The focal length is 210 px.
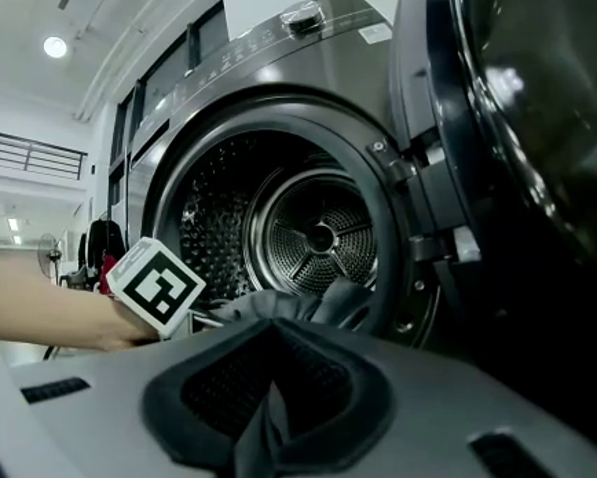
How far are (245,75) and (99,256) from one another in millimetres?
3227

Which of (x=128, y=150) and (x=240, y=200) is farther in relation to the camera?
(x=128, y=150)

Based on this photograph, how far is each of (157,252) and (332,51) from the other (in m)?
0.31

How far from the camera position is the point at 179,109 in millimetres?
297

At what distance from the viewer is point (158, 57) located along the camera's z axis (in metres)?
2.43

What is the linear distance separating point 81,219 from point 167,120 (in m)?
4.96

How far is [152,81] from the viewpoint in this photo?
2678mm

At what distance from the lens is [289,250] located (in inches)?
29.50

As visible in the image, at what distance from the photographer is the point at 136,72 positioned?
8.328 feet

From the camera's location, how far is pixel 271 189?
74.0 centimetres

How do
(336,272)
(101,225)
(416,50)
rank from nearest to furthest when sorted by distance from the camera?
1. (416,50)
2. (336,272)
3. (101,225)

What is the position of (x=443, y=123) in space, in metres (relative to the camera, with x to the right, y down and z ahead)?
(0.096, -0.071, 0.110)

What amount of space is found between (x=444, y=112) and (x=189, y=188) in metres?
0.38

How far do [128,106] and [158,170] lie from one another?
4995 mm

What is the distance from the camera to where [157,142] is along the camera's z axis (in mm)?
324

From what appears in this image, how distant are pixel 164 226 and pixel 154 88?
13.603ft

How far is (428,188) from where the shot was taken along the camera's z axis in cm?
13.5

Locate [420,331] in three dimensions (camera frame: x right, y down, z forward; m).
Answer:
(0.120, 0.091, 0.186)

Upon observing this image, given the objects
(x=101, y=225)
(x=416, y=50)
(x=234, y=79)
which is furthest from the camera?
(x=101, y=225)

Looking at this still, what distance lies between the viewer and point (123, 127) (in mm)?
3011

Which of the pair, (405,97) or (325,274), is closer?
(405,97)

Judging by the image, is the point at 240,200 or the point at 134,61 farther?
the point at 134,61

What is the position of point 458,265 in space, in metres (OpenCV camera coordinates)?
(0.112, 0.020, 0.129)
